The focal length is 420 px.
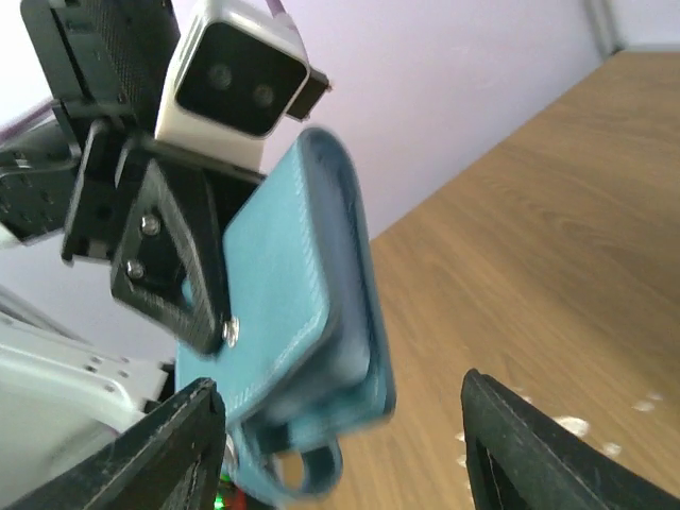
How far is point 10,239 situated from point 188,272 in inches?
7.83

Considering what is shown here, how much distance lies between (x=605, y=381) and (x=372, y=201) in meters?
0.455

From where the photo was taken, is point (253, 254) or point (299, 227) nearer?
point (299, 227)

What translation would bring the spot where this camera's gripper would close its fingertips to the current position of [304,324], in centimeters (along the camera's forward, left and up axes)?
(-0.9, 0.8, 1.9)

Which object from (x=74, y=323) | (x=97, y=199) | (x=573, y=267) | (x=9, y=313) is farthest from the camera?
(x=74, y=323)

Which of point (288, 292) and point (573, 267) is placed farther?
point (573, 267)

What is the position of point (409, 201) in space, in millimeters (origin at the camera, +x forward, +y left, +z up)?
(715, -116, 95)

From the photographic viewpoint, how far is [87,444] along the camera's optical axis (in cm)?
59.3

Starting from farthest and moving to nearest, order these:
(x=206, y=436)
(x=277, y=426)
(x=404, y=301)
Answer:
(x=404, y=301) > (x=277, y=426) > (x=206, y=436)

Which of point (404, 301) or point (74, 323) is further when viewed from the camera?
point (74, 323)

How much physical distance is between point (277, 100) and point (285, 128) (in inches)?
18.88

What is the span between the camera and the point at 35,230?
254 millimetres

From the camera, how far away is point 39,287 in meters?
0.650

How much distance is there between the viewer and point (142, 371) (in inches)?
16.47

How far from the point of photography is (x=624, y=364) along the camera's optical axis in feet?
1.049

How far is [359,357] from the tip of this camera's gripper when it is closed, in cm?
1.2

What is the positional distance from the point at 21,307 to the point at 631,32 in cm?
103.4

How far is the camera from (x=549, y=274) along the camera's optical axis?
16.60 inches

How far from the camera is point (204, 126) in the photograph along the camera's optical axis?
6.75 inches

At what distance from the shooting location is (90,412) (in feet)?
1.281

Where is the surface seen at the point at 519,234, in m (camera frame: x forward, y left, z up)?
(0.488, -0.209, 0.026)

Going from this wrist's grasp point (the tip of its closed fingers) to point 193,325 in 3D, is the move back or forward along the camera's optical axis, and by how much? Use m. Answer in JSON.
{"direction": "forward", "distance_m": 0.040}

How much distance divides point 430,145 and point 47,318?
2.263 feet

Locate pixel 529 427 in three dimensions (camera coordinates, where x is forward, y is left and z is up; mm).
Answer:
(68, -31, -28)

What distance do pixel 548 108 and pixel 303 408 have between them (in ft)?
2.225

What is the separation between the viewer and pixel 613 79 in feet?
1.917

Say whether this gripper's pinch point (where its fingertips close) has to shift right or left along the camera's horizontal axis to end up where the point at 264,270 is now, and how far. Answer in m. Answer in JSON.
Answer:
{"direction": "left", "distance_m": 0.021}
